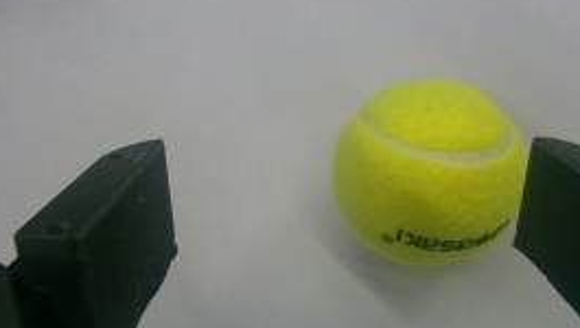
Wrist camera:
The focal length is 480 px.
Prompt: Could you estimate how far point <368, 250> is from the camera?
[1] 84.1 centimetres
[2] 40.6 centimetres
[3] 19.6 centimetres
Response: 3

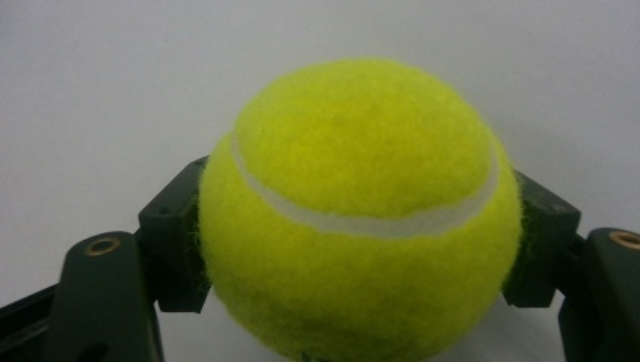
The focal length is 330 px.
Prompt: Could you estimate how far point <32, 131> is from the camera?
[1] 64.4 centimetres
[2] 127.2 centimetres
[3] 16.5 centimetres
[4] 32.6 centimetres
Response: 3

